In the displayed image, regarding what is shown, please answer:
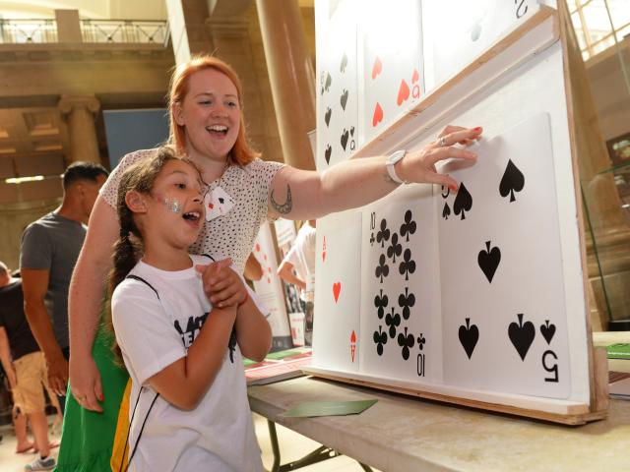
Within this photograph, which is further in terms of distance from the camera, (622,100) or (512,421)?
(622,100)

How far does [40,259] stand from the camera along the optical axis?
3.53m

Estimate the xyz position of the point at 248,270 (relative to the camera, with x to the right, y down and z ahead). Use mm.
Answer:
(-316, 166, 2689)

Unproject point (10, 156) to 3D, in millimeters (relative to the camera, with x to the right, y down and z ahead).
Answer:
(-9089, -2364, 16875)

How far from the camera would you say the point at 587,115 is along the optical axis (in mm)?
5402

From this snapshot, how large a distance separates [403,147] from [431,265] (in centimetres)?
34

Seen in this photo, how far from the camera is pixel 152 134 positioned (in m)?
9.78

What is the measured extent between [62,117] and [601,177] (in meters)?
12.9

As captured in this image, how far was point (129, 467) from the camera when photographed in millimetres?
1314

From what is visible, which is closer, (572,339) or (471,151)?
(572,339)

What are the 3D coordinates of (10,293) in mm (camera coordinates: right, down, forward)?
(-3167, 599, 5879)

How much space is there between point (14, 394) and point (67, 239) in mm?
2584

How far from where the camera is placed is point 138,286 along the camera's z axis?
4.29 feet

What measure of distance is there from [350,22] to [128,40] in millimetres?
14935

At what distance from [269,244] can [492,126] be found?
5.39 m

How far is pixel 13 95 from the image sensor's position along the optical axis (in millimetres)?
12242

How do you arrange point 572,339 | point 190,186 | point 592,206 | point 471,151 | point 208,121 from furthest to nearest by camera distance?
point 592,206
point 208,121
point 190,186
point 471,151
point 572,339

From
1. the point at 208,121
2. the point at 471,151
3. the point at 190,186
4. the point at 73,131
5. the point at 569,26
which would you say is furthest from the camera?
the point at 73,131

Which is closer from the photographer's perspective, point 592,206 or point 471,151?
point 471,151

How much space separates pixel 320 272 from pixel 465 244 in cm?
88

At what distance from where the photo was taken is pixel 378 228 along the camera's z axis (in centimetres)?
159

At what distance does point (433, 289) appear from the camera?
51.3 inches

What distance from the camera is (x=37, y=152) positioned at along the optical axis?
1717cm
